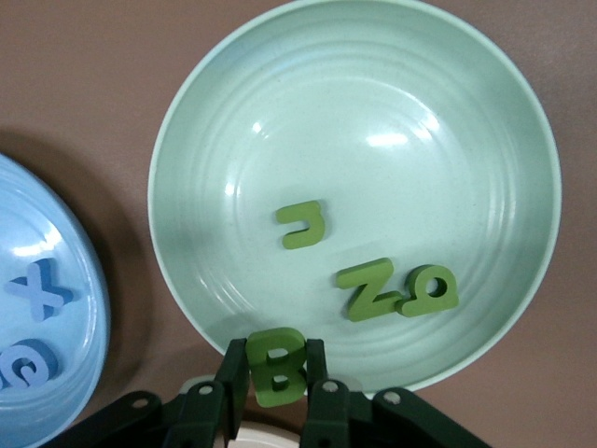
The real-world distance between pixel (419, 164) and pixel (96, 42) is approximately 19.1 cm.
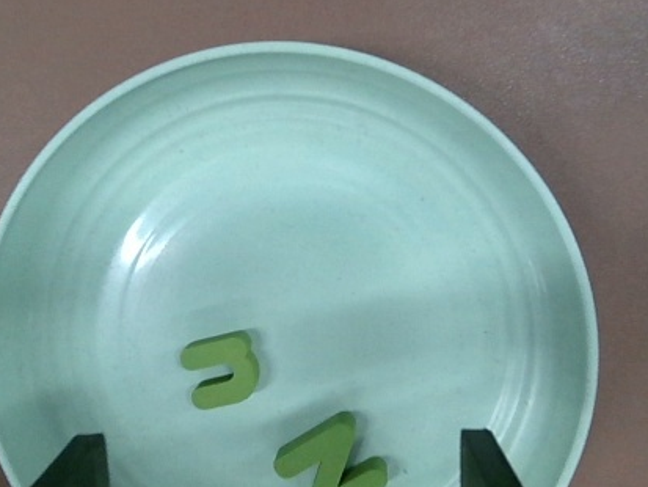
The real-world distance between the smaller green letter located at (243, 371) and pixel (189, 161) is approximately 7.5 cm.
